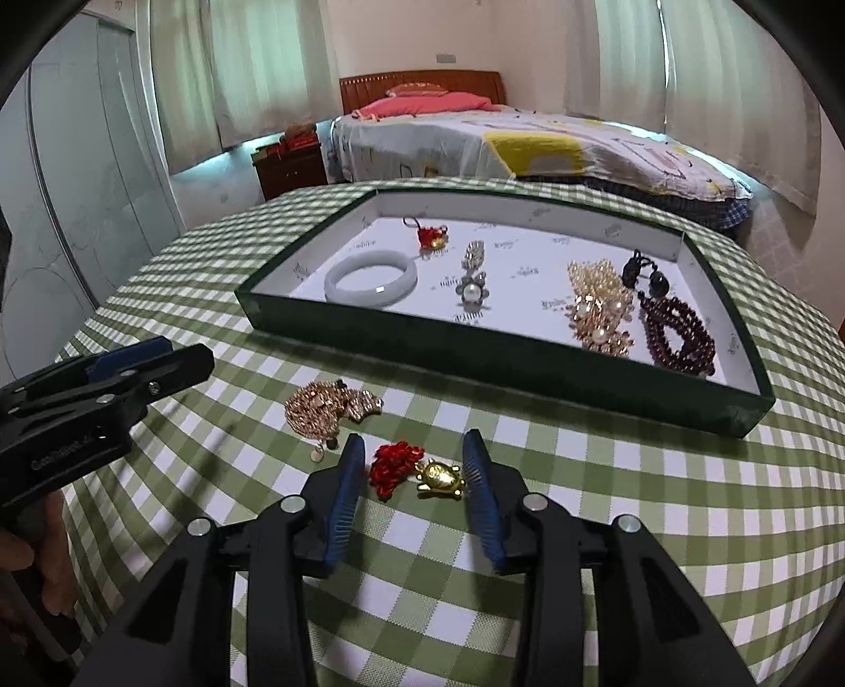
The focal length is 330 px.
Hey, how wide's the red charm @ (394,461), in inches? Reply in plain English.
The width of the red charm @ (394,461) is 0.9 inches.

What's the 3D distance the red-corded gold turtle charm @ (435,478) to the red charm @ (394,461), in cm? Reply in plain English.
The real-world distance between the red-corded gold turtle charm @ (435,478) and the red charm @ (394,461) is approximately 1.8 centimeters.

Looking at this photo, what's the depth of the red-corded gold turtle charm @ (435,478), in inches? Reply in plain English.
Looking through the camera, the red-corded gold turtle charm @ (435,478) is about 4.8 inches away.

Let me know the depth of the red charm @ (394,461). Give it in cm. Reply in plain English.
The red charm @ (394,461) lies at roughly 12.5 centimeters from the camera.

